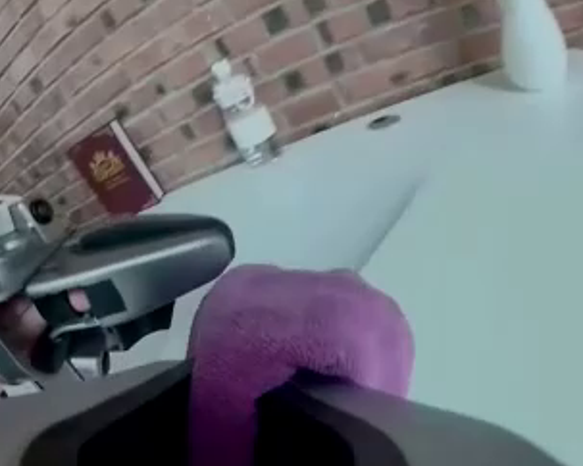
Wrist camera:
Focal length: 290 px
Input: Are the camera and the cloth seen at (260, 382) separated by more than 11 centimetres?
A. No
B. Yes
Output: A.
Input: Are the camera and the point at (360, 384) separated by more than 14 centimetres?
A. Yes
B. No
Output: B.
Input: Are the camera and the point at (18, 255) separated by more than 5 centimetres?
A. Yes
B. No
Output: A.
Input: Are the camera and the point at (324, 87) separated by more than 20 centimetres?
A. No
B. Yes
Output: B.
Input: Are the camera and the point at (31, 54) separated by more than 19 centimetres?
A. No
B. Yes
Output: B.
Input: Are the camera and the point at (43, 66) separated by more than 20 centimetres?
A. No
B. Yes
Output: B.
